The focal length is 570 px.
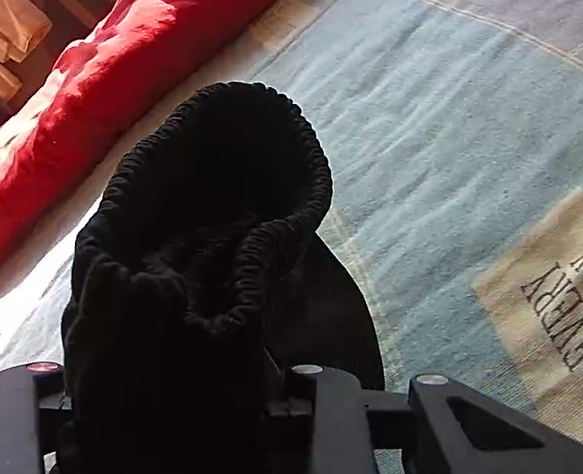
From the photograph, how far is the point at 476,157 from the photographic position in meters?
0.320

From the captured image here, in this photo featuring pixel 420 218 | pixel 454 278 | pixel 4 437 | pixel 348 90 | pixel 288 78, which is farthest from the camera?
pixel 288 78

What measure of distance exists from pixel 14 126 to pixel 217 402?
1038mm

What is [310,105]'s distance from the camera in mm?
488

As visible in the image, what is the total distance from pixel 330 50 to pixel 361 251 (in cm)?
26.9

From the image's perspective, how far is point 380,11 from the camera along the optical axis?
0.513 m

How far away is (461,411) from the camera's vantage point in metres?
0.088

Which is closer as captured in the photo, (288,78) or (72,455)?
(72,455)

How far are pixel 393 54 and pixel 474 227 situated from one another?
0.215 meters

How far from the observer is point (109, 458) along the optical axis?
0.284 ft

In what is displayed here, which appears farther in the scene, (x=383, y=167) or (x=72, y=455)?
(x=383, y=167)

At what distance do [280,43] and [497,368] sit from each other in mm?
484

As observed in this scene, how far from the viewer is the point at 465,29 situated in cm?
40.7

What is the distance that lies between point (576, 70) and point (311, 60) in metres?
0.291

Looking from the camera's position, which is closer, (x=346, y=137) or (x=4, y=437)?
(x=4, y=437)

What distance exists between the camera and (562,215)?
0.847 feet

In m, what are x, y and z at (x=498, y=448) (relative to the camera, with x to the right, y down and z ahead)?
(0.033, 0.032, 0.079)

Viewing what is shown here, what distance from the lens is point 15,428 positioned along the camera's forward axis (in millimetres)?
75

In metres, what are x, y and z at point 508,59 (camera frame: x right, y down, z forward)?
(0.151, -0.116, 0.354)

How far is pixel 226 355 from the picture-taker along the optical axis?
3.46 inches

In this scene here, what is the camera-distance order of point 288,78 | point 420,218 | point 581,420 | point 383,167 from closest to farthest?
point 581,420 → point 420,218 → point 383,167 → point 288,78

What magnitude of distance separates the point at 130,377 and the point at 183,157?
2.11 inches

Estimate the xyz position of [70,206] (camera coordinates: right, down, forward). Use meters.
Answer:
(-0.299, -0.041, 0.732)
